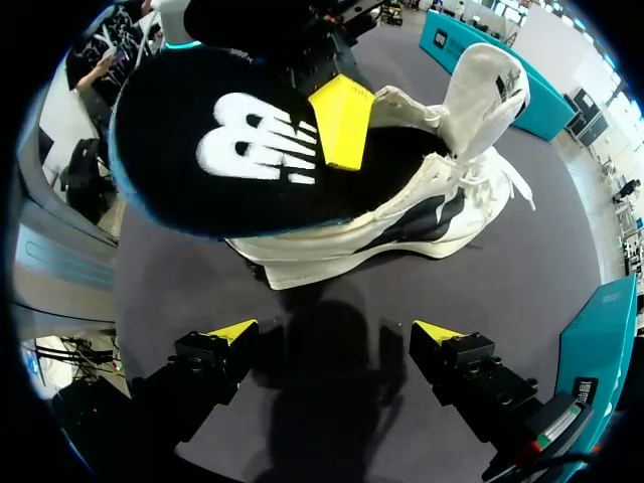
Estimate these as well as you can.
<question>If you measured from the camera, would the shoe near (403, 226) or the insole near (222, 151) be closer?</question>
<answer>The insole.</answer>
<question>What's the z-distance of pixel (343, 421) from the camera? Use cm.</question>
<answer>14.6 cm.</answer>
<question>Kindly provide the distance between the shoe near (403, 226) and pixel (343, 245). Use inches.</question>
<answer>1.5 in.</answer>
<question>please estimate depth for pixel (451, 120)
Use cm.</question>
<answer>9.2 cm.</answer>
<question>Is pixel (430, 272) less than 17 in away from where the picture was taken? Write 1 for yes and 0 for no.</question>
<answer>1</answer>
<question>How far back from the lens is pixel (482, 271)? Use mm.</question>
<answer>189 mm.</answer>
